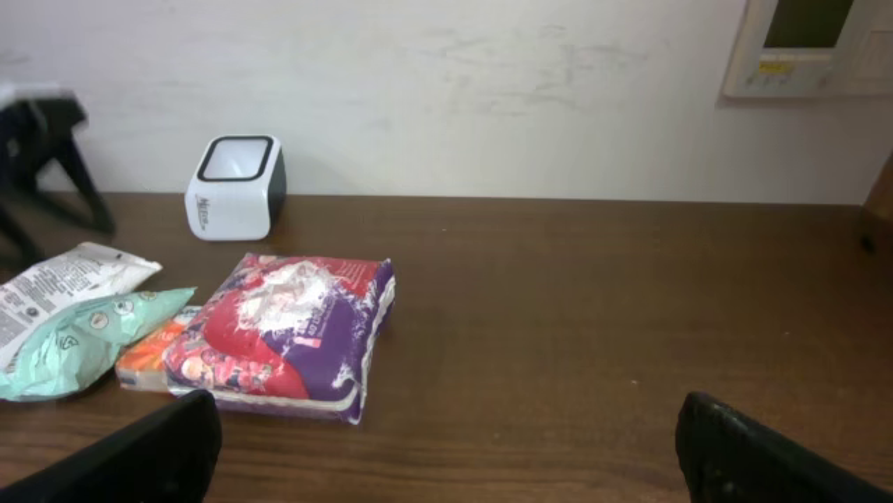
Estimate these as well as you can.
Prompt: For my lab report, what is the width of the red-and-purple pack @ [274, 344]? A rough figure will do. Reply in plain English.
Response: The red-and-purple pack @ [274, 344] is roughly 12 cm across.

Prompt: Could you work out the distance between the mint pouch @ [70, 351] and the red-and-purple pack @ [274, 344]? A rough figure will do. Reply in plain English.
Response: The distance separating the mint pouch @ [70, 351] and the red-and-purple pack @ [274, 344] is roughly 14 cm.

